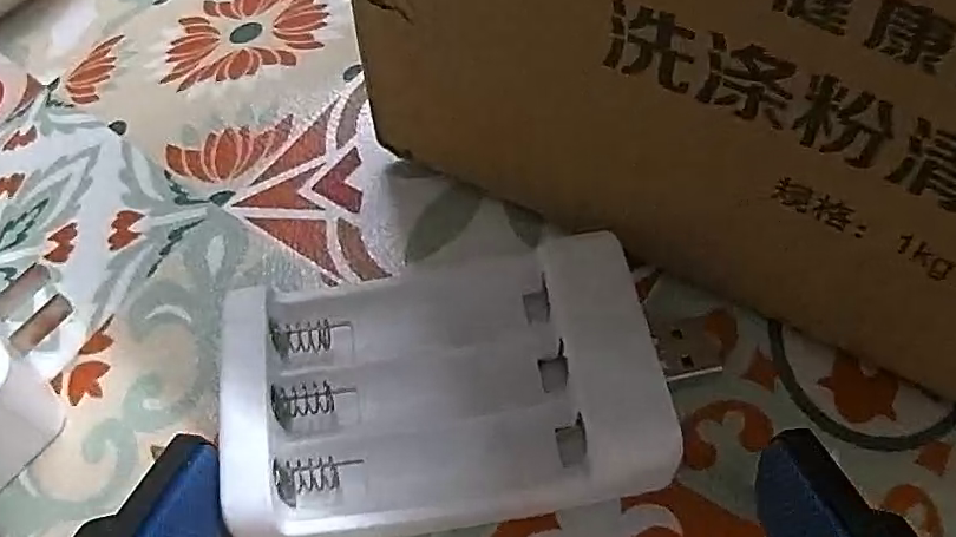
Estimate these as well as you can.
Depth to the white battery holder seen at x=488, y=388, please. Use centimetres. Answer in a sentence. The camera sees the white battery holder seen at x=488, y=388 at a depth of 12.0 centimetres.
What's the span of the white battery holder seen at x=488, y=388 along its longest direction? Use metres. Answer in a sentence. From one end to the other, the white battery holder seen at x=488, y=388 is roughly 0.072 metres.
